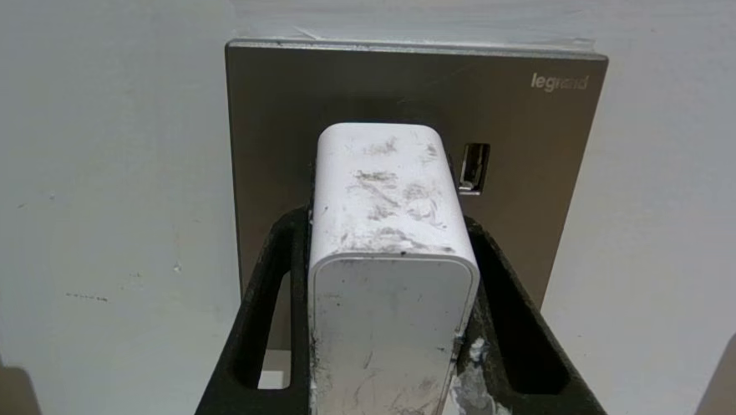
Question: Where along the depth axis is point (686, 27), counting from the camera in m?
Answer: 0.138 meters

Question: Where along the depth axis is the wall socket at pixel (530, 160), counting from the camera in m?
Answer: 0.143 meters

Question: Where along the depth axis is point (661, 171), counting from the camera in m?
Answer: 0.153 meters

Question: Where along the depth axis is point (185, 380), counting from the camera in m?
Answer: 0.186 meters

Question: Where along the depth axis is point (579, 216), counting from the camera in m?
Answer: 0.158 meters

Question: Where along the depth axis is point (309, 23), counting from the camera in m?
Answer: 0.137 meters

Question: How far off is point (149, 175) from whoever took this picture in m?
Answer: 0.154 meters

